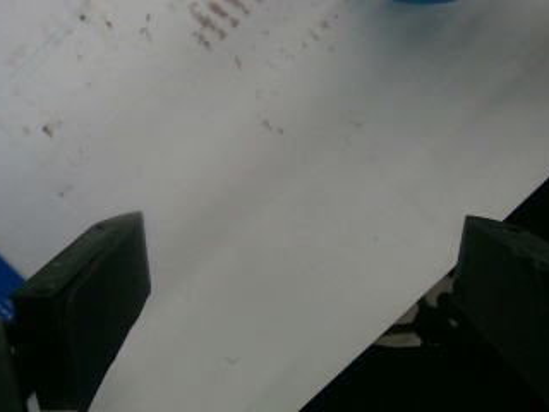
### Looking at this photo, what's the depth of the surface at <342, 273>? In inches, please. Just the number.
10.3

### Please determine how far apart the surface at <112, 150> and the surface at <198, 277> are. In inches, please. Just the number.
4.0

### Camera-to-surface at <112, 150> range? In inches, please. Just the number.
9.5

### Give me the range from the camera to the surface at <187, 304>. In inches, please. Just the number.
10.0

### Compute the depth of the surface at <67, 93> in camera coordinates. In inches, please. Just the number.
9.4

### The surface at <196, 210> — depth? In inches, please. Just the number.
9.8

